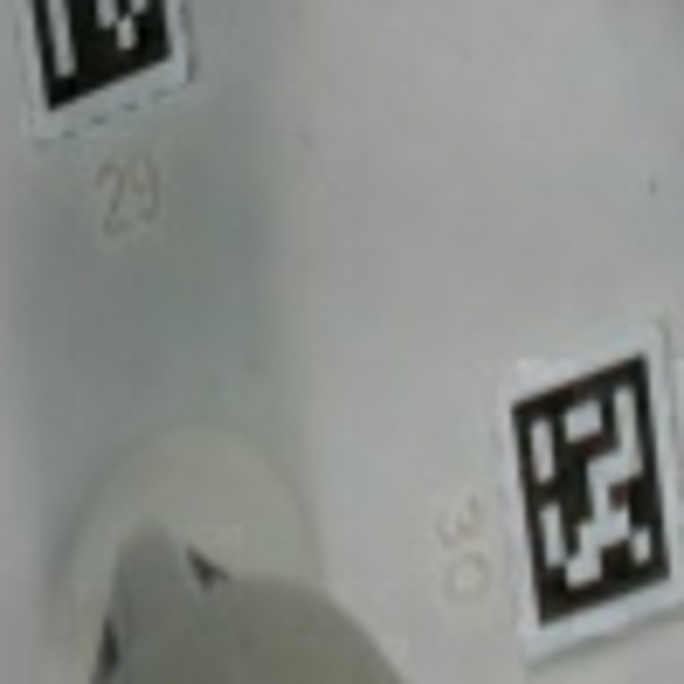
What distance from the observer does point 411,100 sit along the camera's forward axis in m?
0.166

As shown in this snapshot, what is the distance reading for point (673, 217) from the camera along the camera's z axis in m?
0.170

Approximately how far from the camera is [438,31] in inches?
6.53

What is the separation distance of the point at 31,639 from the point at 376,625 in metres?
0.054

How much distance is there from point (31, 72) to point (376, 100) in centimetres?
5.3

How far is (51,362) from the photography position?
164 millimetres

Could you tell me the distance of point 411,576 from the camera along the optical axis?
0.172 meters

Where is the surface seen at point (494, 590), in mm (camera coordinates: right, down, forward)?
(23, 21, 173)

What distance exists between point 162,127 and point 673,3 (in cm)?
7.6

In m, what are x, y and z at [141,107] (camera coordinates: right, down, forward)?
(-0.030, -0.020, 0.163)

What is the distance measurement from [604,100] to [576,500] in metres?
0.034

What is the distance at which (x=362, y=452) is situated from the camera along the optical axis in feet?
0.557

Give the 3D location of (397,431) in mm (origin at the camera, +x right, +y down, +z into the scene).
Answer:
(8, 8, 170)

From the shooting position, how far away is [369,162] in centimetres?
16.7

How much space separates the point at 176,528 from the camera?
0.167 m

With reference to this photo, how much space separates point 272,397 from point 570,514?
1.82 inches

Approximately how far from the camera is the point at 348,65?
16.5 centimetres
